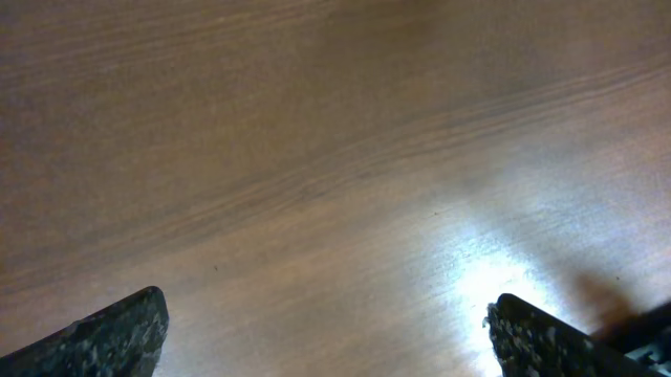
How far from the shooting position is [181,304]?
34.2 cm

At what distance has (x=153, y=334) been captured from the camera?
0.087m

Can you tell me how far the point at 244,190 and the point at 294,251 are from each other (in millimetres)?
82

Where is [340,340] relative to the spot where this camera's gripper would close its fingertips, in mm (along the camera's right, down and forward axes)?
(5, 136, 284)

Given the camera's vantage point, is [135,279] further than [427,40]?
No

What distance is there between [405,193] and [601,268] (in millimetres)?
294

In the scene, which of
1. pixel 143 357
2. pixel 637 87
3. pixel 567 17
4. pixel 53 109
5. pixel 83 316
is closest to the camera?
pixel 143 357

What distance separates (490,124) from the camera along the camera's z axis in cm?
38.3

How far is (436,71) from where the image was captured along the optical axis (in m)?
0.365

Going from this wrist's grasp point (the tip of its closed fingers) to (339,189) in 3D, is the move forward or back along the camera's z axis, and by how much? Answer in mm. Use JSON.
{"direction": "forward", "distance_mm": 264}

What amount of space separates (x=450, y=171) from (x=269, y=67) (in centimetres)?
22.1

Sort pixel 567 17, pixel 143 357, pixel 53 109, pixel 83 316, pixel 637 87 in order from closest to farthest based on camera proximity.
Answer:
pixel 143 357
pixel 53 109
pixel 83 316
pixel 567 17
pixel 637 87

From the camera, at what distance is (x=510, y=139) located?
39.0 centimetres

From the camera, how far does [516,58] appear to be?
380mm

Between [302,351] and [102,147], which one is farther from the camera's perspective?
[302,351]

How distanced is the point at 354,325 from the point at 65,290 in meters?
0.290

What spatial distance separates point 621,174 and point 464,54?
26.0 cm

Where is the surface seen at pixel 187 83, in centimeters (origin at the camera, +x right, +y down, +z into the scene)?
(-14.1, -10.0, 32.0)

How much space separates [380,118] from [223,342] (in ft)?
0.939

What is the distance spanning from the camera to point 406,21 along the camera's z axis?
1.157 feet

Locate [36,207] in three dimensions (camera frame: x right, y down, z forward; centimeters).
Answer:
(-27.4, 1.7, 30.8)

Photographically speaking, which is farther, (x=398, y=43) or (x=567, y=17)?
(x=567, y=17)

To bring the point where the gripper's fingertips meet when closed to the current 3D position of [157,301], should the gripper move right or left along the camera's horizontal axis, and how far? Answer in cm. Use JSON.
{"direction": "left", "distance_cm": 4.6}

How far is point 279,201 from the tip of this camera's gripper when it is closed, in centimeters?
26.1

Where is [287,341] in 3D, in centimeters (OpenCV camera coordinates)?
(-5.3, 16.6, 36.7)

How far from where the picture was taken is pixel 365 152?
36.0 cm

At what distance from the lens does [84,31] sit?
300mm
